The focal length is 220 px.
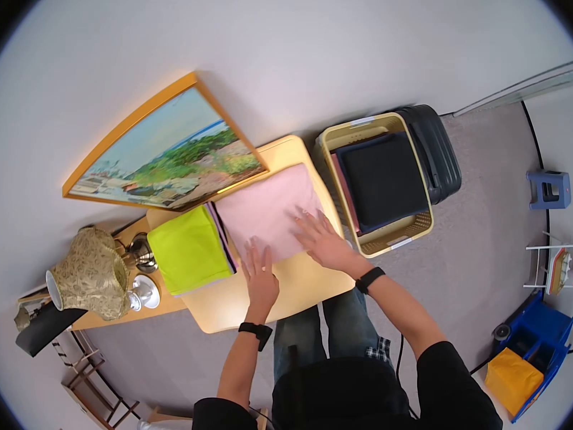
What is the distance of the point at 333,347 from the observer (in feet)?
1.903

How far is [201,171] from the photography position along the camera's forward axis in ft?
1.419

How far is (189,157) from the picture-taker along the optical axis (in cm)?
35.6

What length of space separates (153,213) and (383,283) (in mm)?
699

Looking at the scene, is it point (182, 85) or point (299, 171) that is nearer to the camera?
point (182, 85)

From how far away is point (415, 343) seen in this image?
0.290m

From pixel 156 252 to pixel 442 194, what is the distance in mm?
918

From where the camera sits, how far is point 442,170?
1.878 ft

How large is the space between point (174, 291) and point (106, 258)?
0.760 ft

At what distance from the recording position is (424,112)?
58.4 cm

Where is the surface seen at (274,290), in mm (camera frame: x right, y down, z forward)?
(-32, 192, 537)

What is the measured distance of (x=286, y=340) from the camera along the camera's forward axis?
23.60 inches

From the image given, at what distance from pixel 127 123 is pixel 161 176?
179 millimetres

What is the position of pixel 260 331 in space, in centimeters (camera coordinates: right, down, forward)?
(-6.1, 26.3, 44.6)

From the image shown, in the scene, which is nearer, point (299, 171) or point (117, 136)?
point (117, 136)

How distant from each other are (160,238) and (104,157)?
36.6 cm

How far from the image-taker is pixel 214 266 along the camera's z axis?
538 mm

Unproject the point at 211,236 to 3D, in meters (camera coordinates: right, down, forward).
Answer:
(-0.193, 0.053, 0.544)

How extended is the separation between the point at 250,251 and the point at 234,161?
0.797ft

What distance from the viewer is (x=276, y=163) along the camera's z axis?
58.7 centimetres
